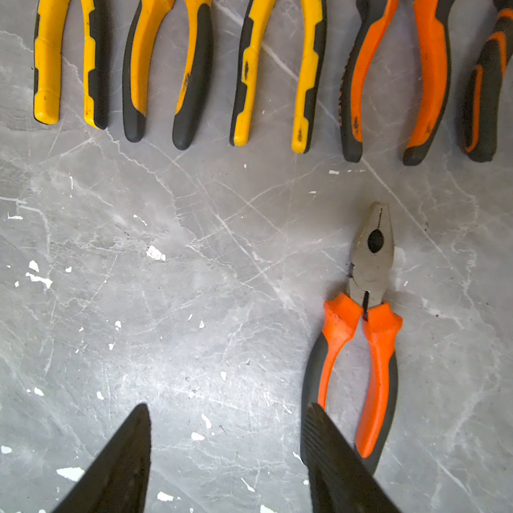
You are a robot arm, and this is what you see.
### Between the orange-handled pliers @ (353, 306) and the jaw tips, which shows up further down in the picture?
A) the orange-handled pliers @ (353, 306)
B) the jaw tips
B) the jaw tips

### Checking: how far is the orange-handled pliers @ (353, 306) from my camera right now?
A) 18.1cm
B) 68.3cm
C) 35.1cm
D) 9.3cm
A) 18.1cm

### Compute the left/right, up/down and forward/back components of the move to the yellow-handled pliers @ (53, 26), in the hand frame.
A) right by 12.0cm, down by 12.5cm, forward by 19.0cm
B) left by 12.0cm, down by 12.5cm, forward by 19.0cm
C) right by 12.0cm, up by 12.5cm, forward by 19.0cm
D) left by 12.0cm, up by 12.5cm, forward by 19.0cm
D) left by 12.0cm, up by 12.5cm, forward by 19.0cm

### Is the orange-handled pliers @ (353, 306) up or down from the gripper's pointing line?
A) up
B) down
B) down

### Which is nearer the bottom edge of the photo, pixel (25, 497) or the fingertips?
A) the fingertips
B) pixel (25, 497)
B) pixel (25, 497)

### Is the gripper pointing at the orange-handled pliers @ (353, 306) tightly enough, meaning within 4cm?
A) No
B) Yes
A) No

